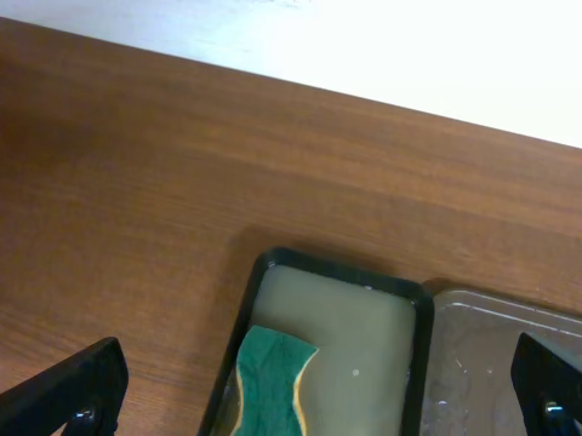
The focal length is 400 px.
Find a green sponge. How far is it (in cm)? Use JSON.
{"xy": [274, 355], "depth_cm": 37.1}
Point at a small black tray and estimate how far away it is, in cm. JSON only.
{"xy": [279, 256], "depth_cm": 43.2}
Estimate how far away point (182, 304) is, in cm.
41.3
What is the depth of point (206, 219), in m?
0.461
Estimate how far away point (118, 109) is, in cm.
52.2
